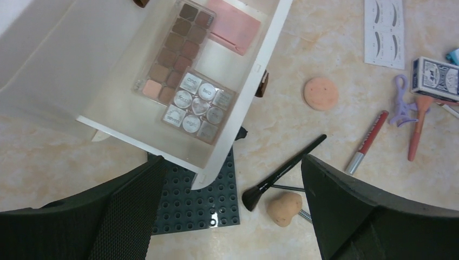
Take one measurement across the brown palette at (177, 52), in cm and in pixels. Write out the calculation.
Real span ≈ 4.3 cm
Edge pixels: (162, 45), (194, 61)
Apparent span = √((194 − 162)² + (61 − 45)²) = 36 px
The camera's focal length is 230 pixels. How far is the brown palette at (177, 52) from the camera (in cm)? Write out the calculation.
Distance = focal length × real span / apparent span = 230 × 4.3 / 36 = 27.5 cm
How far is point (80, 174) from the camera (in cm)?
33.3
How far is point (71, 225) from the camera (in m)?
0.061
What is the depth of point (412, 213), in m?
0.060
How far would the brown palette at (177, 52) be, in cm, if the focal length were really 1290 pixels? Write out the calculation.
Distance = focal length × real span / apparent span = 1290 × 4.3 / 36 = 154.1 cm
